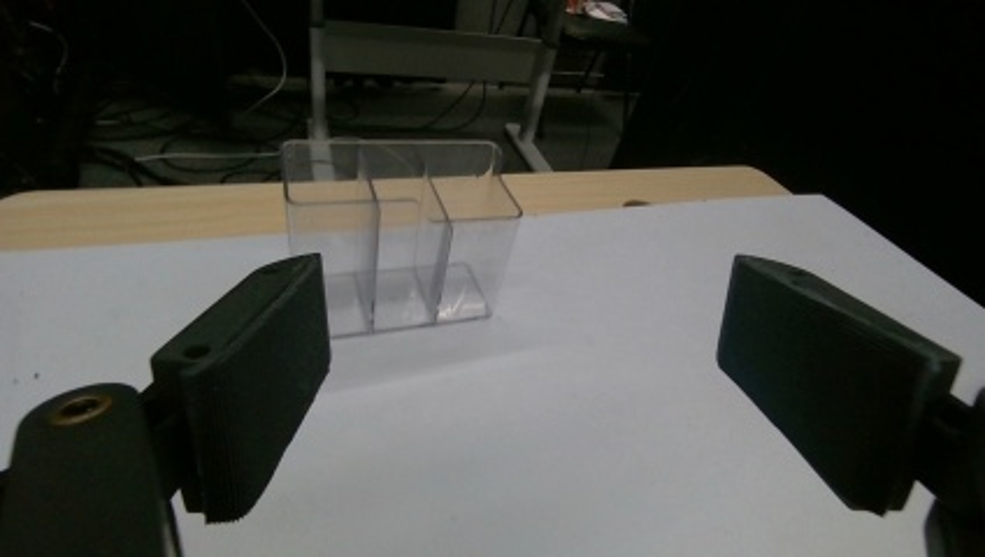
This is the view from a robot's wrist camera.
How wide is the organizer, so I know how far to open the claw?
A. 22.8 cm B. 12.5 cm
B
Tell me how far into the scene the organizer sits, measured from the camera.
A. 57.4 cm B. 26.3 cm
B
